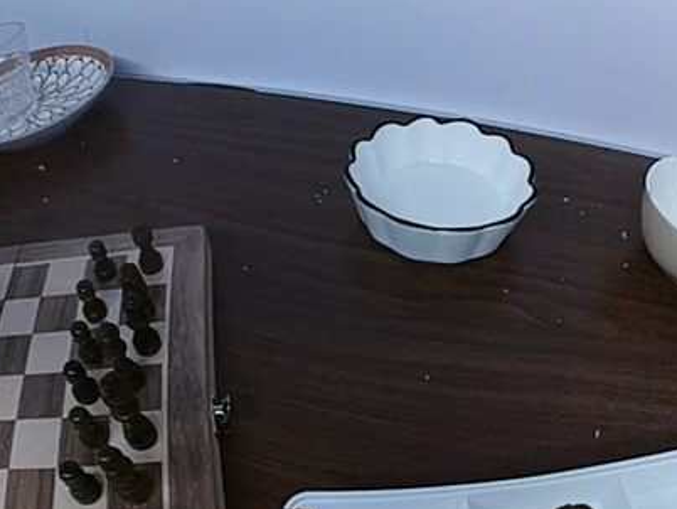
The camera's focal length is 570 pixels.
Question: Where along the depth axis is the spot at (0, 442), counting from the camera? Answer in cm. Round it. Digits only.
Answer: 27

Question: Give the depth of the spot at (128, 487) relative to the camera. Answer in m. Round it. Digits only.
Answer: 0.25

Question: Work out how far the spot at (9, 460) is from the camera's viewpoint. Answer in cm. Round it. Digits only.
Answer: 26

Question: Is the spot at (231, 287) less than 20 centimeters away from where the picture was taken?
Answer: no

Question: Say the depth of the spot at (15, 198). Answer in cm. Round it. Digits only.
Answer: 46

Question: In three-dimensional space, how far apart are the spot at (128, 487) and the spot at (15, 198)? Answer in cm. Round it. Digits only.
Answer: 33

